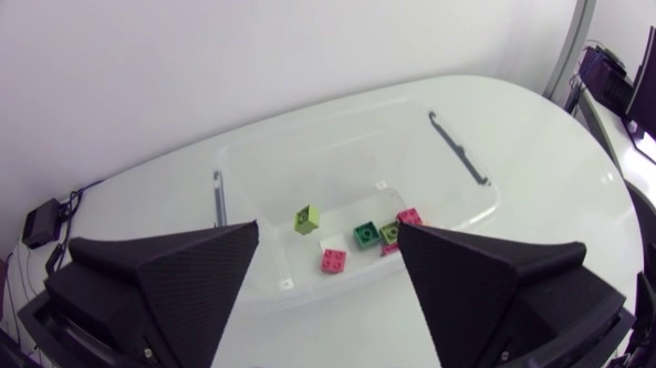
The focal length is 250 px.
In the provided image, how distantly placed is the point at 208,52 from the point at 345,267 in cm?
45.2

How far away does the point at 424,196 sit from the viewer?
1.240ft

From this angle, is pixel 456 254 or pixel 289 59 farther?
pixel 289 59

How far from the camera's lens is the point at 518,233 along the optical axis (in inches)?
14.64

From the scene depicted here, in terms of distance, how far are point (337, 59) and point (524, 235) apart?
546 millimetres

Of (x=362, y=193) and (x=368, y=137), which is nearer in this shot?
(x=368, y=137)

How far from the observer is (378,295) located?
338mm

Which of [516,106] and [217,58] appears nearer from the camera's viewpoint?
[217,58]

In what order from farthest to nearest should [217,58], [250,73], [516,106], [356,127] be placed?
[516,106] > [250,73] > [217,58] > [356,127]

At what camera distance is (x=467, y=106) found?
57.1 cm

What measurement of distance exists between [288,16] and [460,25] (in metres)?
0.486

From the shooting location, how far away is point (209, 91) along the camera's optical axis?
18.05 inches

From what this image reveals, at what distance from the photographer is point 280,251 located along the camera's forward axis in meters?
0.383

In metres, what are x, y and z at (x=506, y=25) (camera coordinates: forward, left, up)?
(0.562, -0.613, 0.520)

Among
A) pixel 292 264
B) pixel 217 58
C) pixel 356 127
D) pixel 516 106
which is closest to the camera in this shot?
pixel 356 127

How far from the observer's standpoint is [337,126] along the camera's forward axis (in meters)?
0.303

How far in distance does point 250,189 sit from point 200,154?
273 millimetres

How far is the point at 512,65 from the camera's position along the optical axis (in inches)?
29.19

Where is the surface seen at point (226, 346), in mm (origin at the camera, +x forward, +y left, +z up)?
(296, 150, -247)

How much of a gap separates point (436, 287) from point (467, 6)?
2.401 ft

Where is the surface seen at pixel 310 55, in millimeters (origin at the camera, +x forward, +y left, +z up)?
(482, 38, 272)

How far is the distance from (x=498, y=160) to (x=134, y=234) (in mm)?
803

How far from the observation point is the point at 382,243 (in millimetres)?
373
